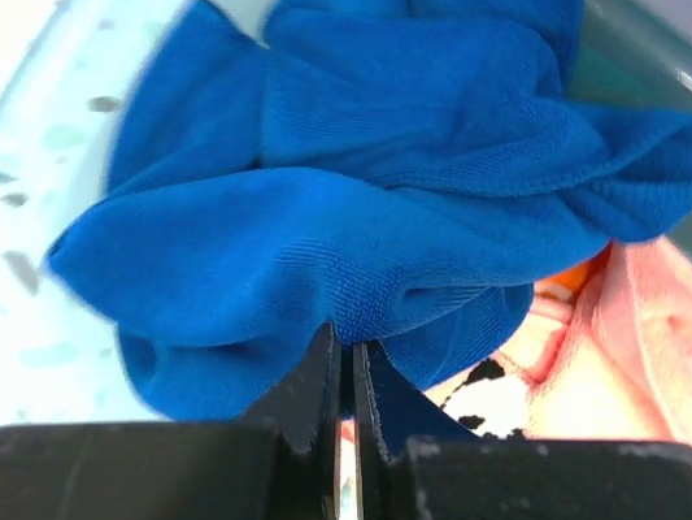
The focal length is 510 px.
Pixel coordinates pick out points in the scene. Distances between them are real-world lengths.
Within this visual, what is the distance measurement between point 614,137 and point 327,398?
0.478 ft

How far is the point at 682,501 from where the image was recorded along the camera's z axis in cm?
3.0

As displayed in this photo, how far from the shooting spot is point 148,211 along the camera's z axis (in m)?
0.183

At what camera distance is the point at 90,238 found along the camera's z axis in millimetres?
186

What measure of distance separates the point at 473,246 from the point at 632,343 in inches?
3.41

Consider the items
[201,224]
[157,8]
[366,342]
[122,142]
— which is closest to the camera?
[366,342]

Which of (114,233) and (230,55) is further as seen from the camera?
(230,55)

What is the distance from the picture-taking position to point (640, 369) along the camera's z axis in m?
0.191

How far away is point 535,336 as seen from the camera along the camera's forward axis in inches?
8.20

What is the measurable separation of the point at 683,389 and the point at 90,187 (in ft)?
0.924

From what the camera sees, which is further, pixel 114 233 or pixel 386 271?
pixel 114 233

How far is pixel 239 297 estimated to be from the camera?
0.552 ft

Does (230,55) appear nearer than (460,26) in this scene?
No

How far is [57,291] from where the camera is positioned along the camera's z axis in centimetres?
25.9

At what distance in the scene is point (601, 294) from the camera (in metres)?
0.199

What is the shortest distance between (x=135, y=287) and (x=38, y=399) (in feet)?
0.407

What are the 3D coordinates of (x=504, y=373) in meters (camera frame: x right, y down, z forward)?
(0.065, 0.047, 0.208)

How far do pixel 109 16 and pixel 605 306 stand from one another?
265mm

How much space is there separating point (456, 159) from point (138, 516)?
0.529ft

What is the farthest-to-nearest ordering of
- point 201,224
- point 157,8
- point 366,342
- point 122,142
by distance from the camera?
point 157,8 > point 122,142 > point 201,224 > point 366,342

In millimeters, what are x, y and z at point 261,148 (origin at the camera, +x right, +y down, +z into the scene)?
(-32, -42, 194)

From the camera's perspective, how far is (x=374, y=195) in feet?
0.538

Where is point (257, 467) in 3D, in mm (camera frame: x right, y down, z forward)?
(-6, 14, 33)
